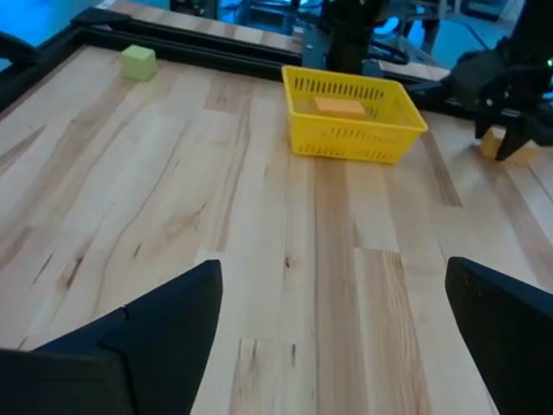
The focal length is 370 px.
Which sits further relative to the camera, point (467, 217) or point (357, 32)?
point (357, 32)

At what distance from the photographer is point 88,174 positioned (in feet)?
1.13

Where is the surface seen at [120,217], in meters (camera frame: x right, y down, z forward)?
(-0.128, 0.008, 0.315)

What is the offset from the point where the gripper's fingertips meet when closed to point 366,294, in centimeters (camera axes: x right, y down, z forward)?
(5.6, 5.0, 18.6)

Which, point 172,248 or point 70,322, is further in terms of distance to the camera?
point 172,248

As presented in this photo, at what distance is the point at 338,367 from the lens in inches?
9.78

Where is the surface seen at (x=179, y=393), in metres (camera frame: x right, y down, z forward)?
(-0.021, 0.040, 0.080)

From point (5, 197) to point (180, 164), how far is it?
14.3cm

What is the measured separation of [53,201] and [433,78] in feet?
1.95

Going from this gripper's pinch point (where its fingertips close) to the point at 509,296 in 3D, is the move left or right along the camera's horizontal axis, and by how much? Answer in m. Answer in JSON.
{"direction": "right", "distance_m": 0.032}

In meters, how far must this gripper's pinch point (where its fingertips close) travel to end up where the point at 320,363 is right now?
0.16

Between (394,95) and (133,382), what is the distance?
472 millimetres

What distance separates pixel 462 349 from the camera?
27.0 centimetres

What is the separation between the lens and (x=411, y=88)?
54.6 cm

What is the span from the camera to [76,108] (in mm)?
414

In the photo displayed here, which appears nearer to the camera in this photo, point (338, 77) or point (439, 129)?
point (338, 77)

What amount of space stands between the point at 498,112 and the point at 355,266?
0.32 m

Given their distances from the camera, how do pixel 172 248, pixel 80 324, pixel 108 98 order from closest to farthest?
pixel 80 324
pixel 172 248
pixel 108 98

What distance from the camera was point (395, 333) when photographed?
273mm

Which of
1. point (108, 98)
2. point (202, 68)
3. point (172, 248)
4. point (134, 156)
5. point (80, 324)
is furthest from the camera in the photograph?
point (202, 68)

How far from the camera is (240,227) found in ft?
1.07

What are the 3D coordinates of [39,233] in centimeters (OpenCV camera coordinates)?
(-17.9, 2.0, 29.2)

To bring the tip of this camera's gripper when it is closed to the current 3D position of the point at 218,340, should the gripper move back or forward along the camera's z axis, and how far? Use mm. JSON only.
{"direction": "forward", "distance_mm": 142}

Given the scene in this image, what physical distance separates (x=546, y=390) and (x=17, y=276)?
11.89 inches

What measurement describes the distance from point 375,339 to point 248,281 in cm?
10.3

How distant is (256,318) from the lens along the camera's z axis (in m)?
0.27

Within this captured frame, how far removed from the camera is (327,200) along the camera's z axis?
370 mm
